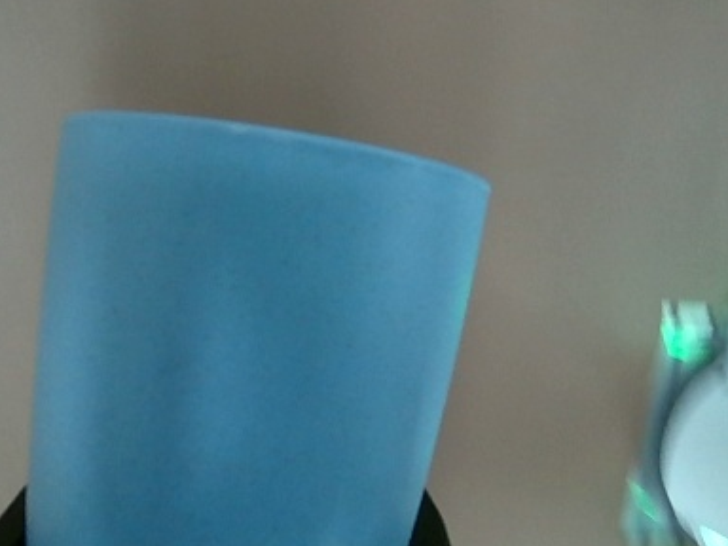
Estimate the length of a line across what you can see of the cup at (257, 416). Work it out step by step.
Real size: about 6.4 cm
Endpoints: (37, 389), (434, 439)
Size in pixels = sqrt((434 - 37)^2 + (439 - 389)^2) = 400 px
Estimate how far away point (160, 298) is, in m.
0.099
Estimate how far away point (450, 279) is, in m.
0.112
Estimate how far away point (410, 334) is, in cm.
10.8
